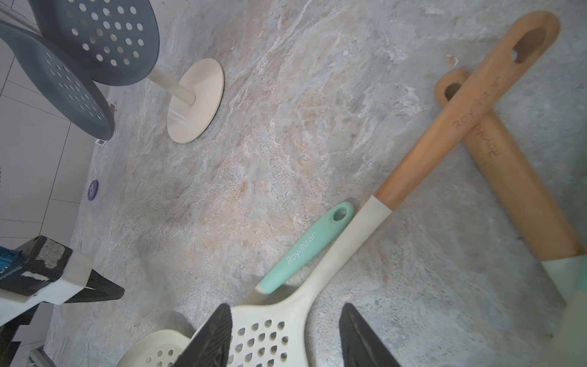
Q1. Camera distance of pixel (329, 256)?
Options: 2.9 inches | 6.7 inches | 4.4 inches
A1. 6.7 inches

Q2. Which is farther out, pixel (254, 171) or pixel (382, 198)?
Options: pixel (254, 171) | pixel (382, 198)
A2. pixel (254, 171)

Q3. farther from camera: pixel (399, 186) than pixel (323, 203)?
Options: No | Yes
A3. No

